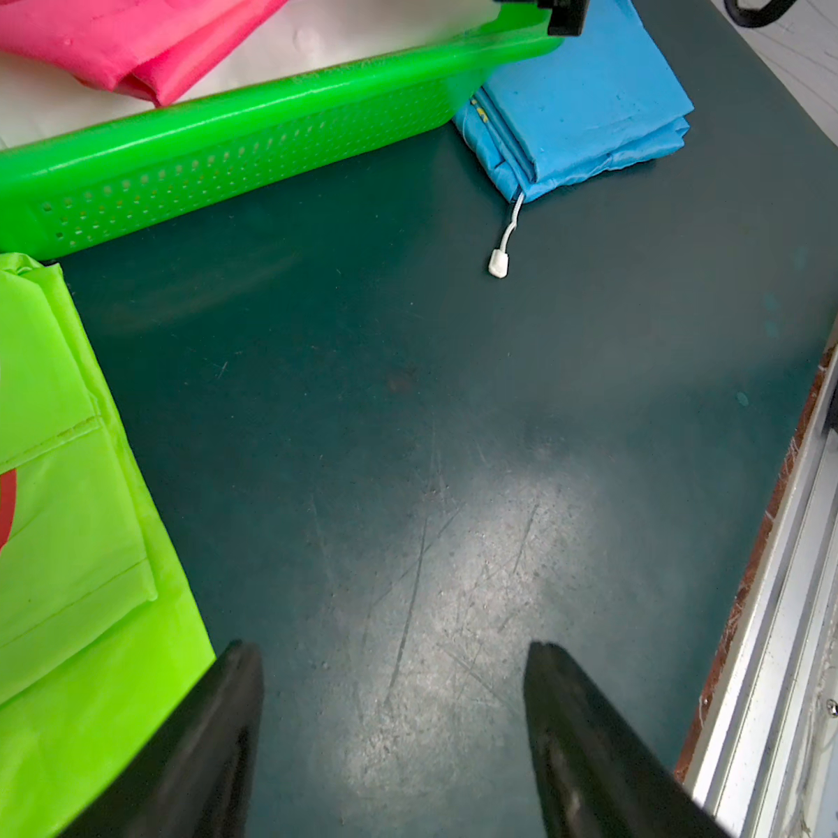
Input: Distance and direction, both horizontal and vertical, from the gripper's aim to the fabric located at 582,112?
A. left: 0.138m, down: 0.116m B. right: 0.138m, up: 0.116m C. left: 0.138m, up: 0.116m D. right: 0.138m, down: 0.116m
Output: B
Input: Teleop check — nudging the hand 0.17m forward, would it still be short of the fabric located at 582,112?
A. Yes B. No
Output: A
